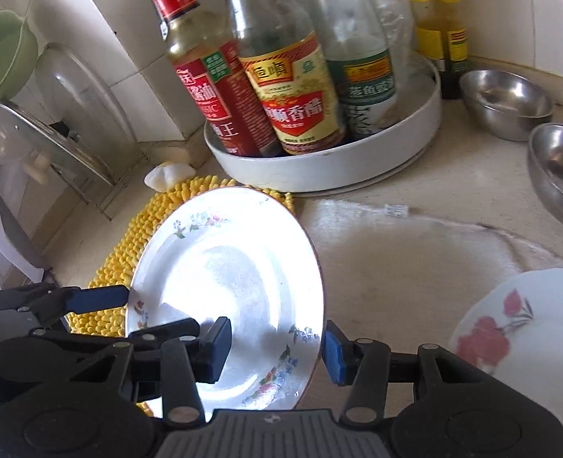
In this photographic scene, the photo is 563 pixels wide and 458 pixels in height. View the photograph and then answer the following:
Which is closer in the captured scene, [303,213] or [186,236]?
[186,236]

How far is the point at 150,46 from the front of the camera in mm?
321

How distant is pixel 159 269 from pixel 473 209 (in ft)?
0.855

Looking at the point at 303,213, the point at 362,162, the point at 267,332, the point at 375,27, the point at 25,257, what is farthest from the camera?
the point at 25,257

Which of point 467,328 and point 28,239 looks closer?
point 467,328

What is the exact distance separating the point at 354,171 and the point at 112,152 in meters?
0.358

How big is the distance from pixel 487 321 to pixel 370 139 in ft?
0.548

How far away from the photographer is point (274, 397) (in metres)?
0.124

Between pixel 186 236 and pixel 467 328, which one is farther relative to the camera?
pixel 186 236

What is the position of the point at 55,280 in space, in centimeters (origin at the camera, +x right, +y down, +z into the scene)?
(-37.8, 7.8, 39.9)

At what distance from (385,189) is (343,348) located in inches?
8.23

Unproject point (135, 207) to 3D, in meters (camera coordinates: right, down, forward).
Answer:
(-0.222, -0.036, 0.426)

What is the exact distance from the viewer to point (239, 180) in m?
0.327

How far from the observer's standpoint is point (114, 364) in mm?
70

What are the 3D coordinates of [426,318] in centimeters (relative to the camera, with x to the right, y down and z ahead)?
(10.0, 5.9, 18.5)

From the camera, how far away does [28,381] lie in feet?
0.258

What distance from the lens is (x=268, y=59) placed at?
194 millimetres

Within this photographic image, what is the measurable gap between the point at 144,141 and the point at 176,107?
11.6cm

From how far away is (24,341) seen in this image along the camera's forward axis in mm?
105

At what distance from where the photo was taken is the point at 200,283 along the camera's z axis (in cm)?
18.3

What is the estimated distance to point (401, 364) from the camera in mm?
83

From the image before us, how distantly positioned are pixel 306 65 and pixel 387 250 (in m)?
0.155

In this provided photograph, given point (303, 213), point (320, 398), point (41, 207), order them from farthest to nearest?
point (41, 207)
point (303, 213)
point (320, 398)
